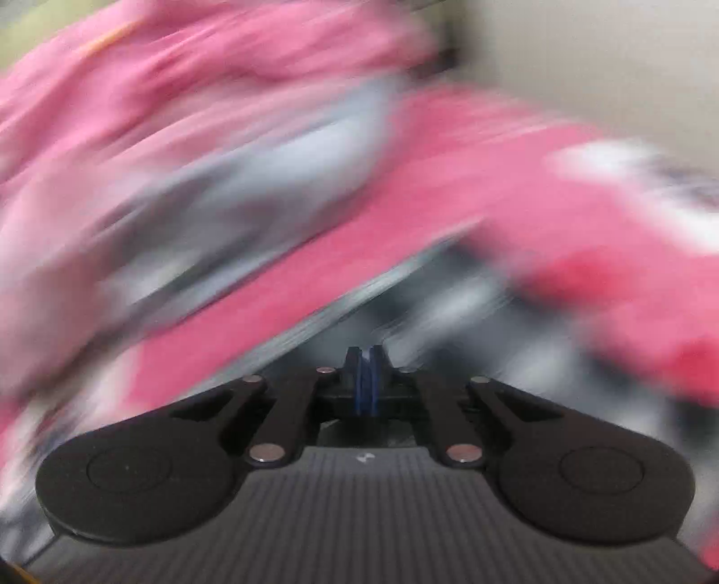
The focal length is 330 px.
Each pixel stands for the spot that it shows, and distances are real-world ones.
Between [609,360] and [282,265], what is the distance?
19.4 centimetres

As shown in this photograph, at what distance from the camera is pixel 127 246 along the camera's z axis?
182 millimetres

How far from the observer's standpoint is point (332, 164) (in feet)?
0.76

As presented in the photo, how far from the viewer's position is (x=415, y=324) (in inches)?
6.21

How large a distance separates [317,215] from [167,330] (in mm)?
130

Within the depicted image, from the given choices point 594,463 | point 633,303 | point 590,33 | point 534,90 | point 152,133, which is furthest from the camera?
point 534,90

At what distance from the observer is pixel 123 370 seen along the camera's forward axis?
171 mm

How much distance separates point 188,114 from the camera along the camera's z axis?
25.1 centimetres

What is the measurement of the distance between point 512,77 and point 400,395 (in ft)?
4.84

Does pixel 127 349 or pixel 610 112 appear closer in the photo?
pixel 127 349

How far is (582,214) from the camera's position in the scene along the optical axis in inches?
7.62

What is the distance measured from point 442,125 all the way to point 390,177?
0.469ft

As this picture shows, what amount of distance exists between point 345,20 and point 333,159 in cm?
37.1

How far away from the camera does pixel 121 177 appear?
0.18 meters

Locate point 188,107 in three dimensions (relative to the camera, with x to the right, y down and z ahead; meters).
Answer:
(-0.174, -0.171, 0.267)

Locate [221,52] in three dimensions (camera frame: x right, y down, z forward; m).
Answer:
(-0.190, -0.302, 0.341)

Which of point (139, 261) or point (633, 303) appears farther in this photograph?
point (139, 261)

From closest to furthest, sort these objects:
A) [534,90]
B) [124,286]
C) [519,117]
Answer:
[124,286]
[519,117]
[534,90]

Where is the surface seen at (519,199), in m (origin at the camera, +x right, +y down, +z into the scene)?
(0.111, -0.058, 0.218)

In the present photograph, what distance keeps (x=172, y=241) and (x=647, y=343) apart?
0.913ft

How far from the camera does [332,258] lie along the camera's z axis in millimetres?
208

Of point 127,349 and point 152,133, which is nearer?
point 127,349

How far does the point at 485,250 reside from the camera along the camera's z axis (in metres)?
0.18
